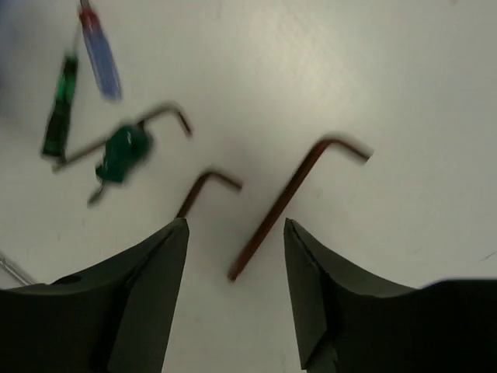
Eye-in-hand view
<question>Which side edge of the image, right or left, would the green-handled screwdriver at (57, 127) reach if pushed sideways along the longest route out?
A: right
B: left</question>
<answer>A</answer>
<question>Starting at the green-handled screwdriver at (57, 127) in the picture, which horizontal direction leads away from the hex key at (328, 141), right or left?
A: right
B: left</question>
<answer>B</answer>
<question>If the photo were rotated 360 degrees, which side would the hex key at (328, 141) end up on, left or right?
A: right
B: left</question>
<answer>A</answer>
